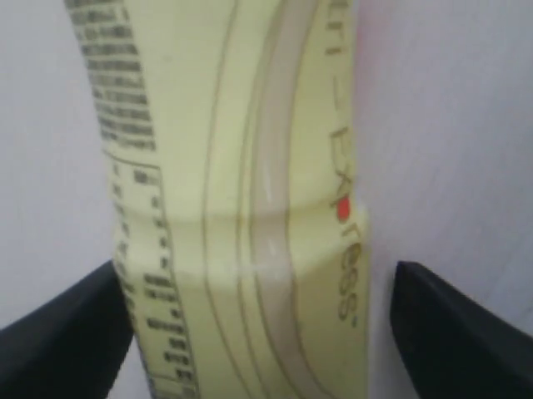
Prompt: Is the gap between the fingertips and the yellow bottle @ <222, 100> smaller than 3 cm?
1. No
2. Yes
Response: 1. No

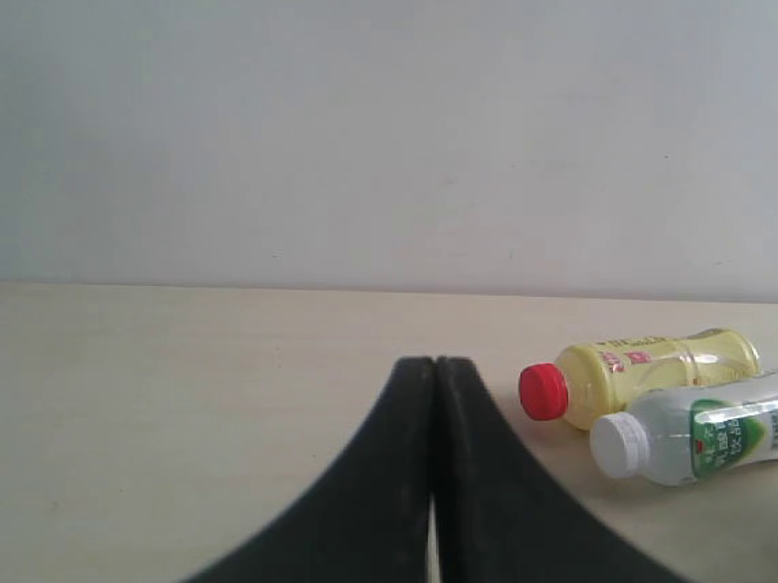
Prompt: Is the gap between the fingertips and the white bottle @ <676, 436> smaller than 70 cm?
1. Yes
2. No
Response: 1. Yes

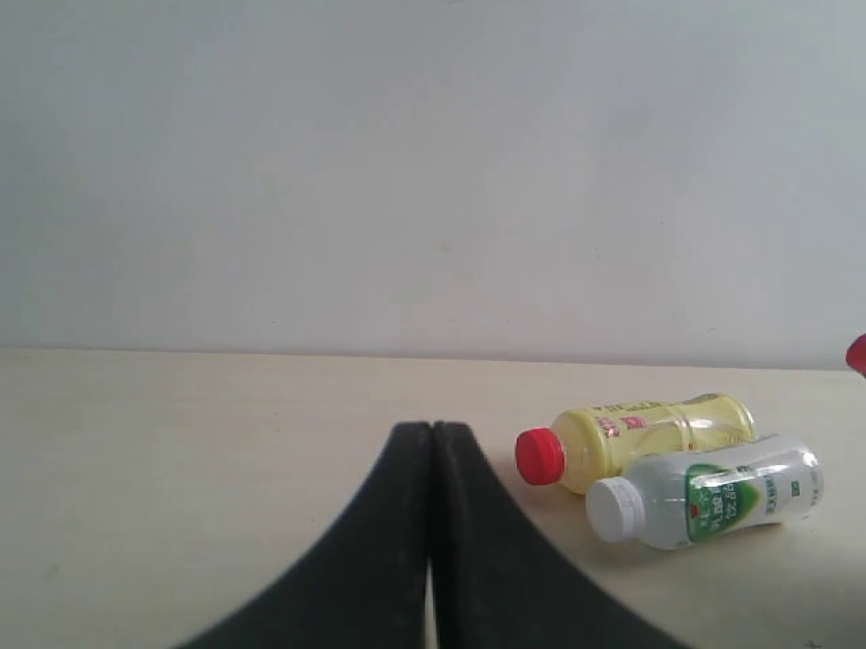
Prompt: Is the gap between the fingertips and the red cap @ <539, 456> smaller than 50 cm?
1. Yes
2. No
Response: 1. Yes

